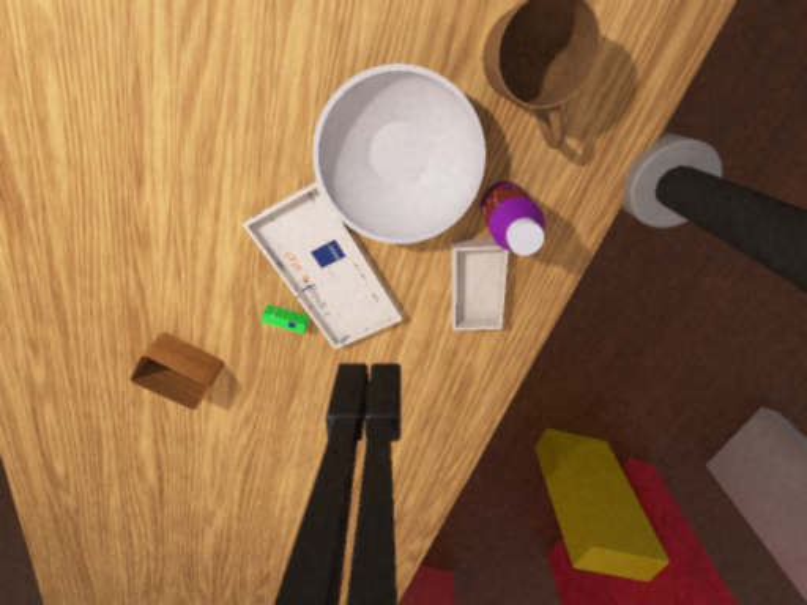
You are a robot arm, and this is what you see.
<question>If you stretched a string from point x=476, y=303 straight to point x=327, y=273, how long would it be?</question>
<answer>188mm</answer>
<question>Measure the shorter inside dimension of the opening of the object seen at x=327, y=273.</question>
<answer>92mm</answer>
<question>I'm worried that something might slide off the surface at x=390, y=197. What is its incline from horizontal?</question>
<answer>32°</answer>
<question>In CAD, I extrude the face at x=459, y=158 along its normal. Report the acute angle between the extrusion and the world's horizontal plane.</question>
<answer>49°</answer>
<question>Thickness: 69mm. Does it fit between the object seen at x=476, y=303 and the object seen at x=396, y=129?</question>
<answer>No</answer>
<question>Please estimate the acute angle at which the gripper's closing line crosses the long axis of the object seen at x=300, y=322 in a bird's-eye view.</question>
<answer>18°</answer>
